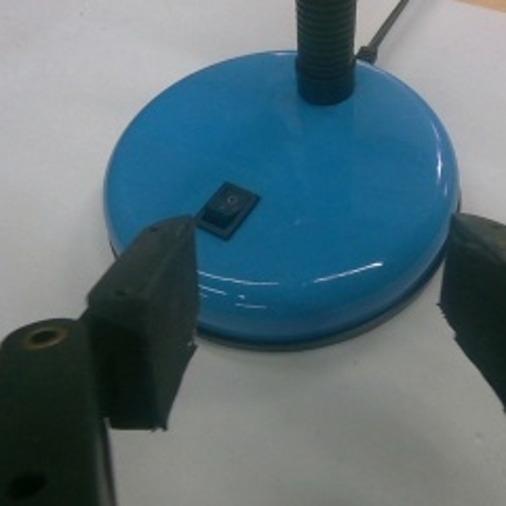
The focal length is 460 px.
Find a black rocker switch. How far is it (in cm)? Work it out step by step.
Position in the image: (228, 209)
Edge pixels: (208, 232), (242, 188)
Apparent size = sqrt((242 - 208)^2 + (232 - 188)^2) = 56 px
Physical size: about 2.0 cm
Depth = focal length * physical size / apparent size = 460 * 2.0 / 56 = 16.4 cm
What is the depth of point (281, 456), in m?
0.140
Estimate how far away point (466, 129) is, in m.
0.210
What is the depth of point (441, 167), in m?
0.169
